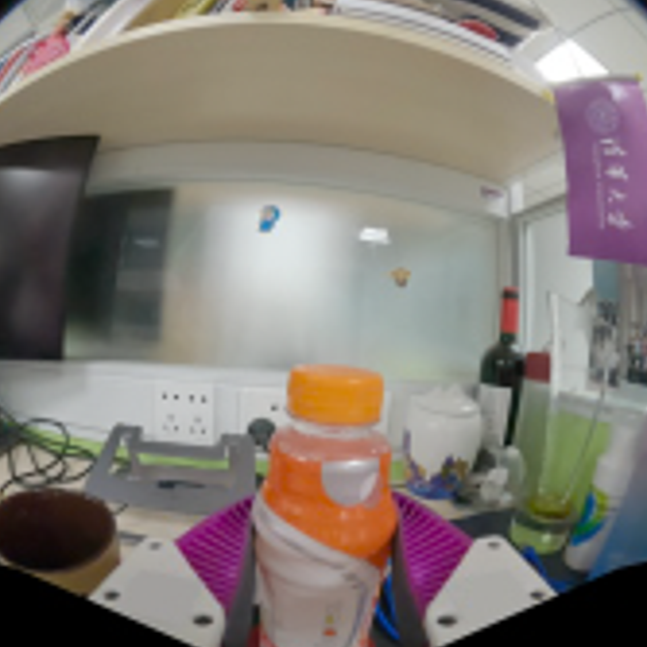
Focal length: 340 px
- Of the bottle at column 327, row 509 and the surface at column 544, row 335, which one is farther from the camera?
- the surface at column 544, row 335
- Of the surface at column 354, row 354 and the surface at column 575, row 234, which one is farther from the camera?
- the surface at column 354, row 354
- Of the surface at column 238, row 315 and the surface at column 366, row 493, which one is farther from the camera?
- the surface at column 238, row 315
- What distance separates the surface at column 242, row 319 from the camera?
- 44.9 centimeters
- What's the distance from my viewpoint to the surface at column 60, row 358?
- 34.1 centimeters
- Estimate the distance that separates the surface at column 544, row 335 and the bottle at column 327, row 509.
- 47.0 centimeters
